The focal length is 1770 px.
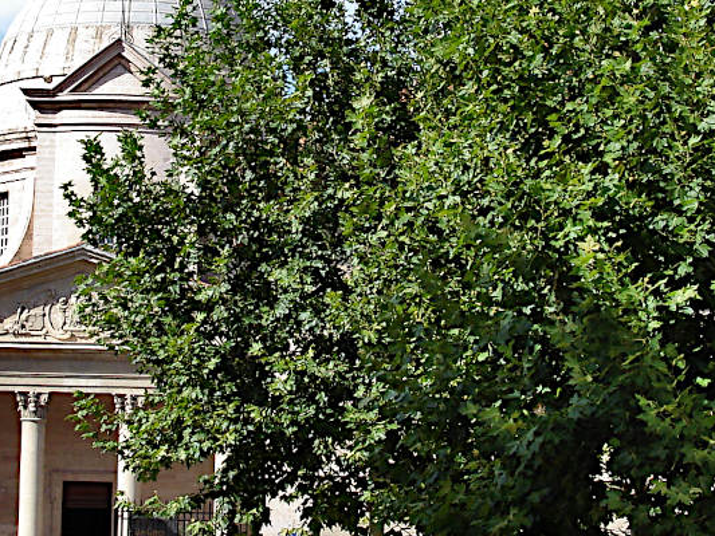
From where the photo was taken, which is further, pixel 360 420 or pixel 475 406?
pixel 360 420

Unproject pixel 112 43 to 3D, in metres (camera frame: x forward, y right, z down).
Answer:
(51.42, -7.14, -6.53)

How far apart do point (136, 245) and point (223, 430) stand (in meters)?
2.62

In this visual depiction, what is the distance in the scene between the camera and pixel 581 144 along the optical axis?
12961mm

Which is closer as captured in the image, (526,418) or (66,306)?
(526,418)

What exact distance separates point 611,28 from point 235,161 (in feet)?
27.2

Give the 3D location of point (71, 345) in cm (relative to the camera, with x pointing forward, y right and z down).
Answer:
(4359, -704, 190)

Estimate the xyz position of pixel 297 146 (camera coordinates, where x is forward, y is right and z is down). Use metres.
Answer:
(20.51, -0.70, -1.40)

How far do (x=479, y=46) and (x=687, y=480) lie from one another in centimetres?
392

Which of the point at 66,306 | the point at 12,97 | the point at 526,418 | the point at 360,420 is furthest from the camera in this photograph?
the point at 12,97

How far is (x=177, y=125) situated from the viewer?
69.0ft

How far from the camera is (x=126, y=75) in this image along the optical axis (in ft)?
171

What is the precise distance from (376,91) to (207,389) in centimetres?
383

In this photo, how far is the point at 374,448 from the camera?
17.8 metres

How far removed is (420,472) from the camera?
1462 centimetres

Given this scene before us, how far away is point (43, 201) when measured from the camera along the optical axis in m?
53.1

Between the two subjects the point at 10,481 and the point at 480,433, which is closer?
the point at 480,433

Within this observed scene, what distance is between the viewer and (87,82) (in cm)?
5200

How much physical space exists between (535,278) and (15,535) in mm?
37719

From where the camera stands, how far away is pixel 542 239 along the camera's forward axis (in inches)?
497

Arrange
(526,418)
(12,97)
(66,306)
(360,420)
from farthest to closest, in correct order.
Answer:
(12,97) → (66,306) → (360,420) → (526,418)

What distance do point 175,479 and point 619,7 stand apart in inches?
1336

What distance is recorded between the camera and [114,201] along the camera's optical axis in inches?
805
